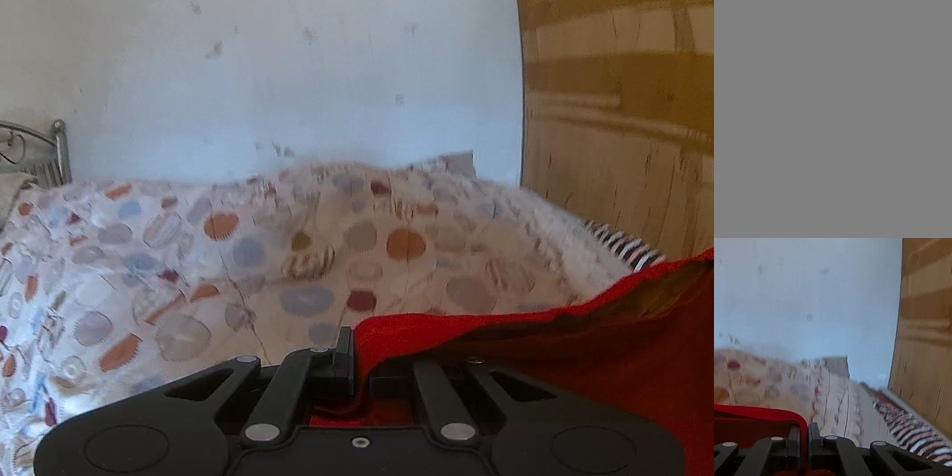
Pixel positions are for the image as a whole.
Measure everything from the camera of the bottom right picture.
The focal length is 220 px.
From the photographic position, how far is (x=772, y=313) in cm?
143.1

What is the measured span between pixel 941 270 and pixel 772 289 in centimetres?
105.8

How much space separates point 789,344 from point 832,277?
546 mm

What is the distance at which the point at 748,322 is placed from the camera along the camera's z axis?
1418 mm

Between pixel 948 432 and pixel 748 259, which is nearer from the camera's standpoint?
pixel 948 432

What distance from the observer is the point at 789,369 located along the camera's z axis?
0.763 metres

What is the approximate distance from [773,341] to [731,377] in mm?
880

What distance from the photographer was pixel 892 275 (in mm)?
1485

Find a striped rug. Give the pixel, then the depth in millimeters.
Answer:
(919, 436), 554 millimeters

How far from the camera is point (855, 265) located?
145.4 cm

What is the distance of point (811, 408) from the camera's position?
0.560 meters

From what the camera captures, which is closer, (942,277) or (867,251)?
(942,277)

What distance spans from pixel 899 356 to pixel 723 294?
127.8 centimetres

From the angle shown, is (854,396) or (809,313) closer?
(854,396)

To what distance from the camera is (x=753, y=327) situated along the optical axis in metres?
1.425

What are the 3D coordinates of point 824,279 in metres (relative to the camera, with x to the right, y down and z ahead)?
(-0.047, -0.525, 1.444)

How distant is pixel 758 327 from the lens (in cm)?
143.0

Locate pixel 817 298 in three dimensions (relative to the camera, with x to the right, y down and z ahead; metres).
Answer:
(-0.094, -0.395, 1.452)
